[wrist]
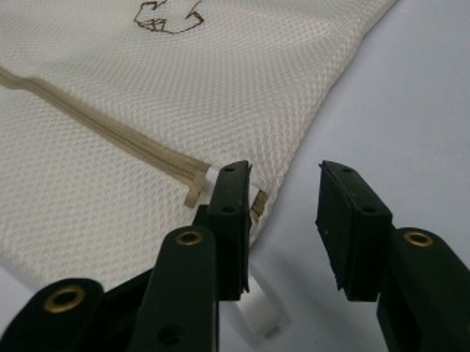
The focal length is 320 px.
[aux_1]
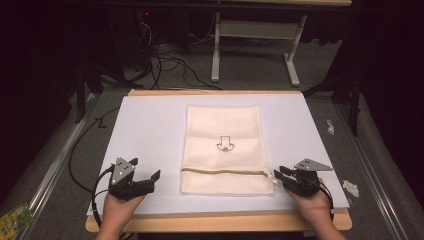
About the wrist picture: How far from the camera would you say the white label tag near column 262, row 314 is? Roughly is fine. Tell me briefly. Estimated at 12 centimetres.
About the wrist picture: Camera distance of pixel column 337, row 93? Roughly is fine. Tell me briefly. About 18 centimetres.
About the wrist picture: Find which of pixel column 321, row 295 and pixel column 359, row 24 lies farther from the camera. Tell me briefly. That would be pixel column 359, row 24.
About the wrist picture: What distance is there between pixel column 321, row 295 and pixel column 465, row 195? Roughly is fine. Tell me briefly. Approximately 8 centimetres.
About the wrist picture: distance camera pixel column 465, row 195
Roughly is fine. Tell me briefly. Its depth is about 13 centimetres.
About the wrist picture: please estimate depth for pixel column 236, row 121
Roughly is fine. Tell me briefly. Its depth is about 17 centimetres.
